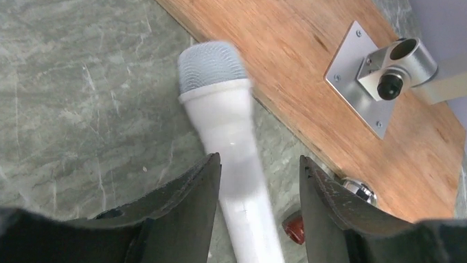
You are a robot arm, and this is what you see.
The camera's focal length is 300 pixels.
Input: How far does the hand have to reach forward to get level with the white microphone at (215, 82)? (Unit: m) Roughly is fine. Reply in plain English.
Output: In the pointing direction, the distance still to close between the jaws and the white microphone at (215, 82) is 0.06 metres.
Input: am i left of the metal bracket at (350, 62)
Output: Yes
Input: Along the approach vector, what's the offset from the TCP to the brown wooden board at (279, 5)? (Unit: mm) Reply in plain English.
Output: Along the gripper's pointing direction, the brown wooden board at (279, 5) lies ahead of the fingertips by 183 millimetres.
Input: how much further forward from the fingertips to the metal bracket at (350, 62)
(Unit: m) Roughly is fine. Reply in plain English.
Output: Depth-wise, along the approach, the metal bracket at (350, 62) lies in front of the fingers by 0.17 metres.
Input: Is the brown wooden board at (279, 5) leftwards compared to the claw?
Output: No
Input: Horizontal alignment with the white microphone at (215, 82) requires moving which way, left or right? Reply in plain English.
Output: To grasp the white microphone at (215, 82), the jaws have to slide left.
